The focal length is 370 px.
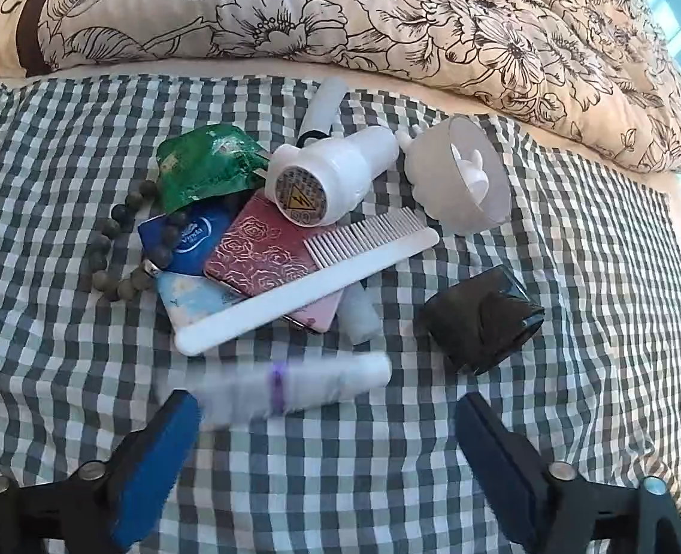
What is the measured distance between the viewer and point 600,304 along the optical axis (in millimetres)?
271

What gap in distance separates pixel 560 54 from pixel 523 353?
32.1cm

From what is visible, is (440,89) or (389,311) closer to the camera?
(389,311)

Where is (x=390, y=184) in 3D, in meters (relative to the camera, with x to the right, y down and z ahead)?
(0.034, -0.062, 0.242)

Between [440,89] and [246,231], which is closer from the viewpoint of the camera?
[246,231]

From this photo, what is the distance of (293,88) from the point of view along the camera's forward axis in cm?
25.6

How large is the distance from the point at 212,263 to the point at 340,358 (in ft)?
0.26

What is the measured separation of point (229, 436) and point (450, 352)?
123mm

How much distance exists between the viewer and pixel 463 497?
0.567 ft

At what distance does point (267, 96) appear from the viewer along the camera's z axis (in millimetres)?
251

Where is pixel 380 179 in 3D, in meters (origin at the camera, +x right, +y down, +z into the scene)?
(0.027, -0.065, 0.241)

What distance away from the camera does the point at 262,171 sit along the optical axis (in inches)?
8.05

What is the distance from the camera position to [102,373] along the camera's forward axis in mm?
159

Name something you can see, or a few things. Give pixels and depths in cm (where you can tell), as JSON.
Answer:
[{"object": "checked sheet", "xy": [11, 366]}, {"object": "blurred tube", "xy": [293, 384], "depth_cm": 17.0}]

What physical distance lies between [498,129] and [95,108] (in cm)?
34.2

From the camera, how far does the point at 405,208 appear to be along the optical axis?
234mm

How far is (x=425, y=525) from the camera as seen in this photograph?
0.531 ft
